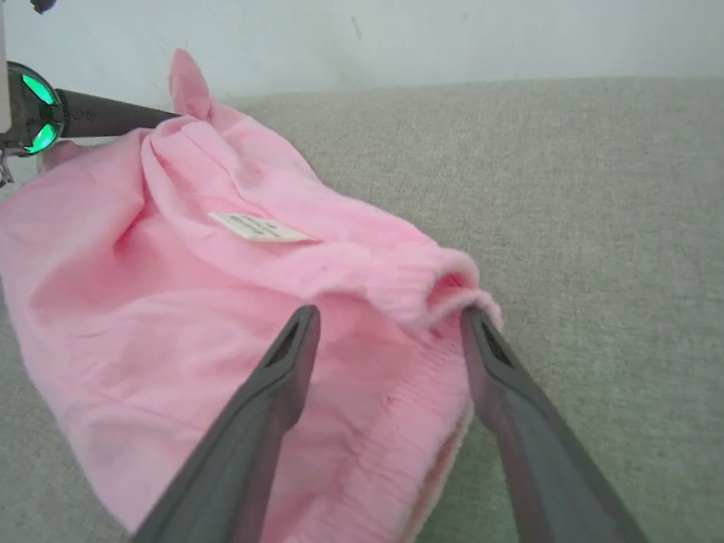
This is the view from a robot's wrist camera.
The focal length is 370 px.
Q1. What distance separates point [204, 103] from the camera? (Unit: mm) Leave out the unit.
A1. 281

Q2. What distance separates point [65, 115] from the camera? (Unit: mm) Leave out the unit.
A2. 242

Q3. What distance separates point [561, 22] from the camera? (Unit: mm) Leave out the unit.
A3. 297

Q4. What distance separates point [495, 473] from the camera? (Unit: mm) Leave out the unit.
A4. 104

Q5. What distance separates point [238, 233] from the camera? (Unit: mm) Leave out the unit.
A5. 163

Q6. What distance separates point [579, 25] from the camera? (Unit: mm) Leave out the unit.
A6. 293

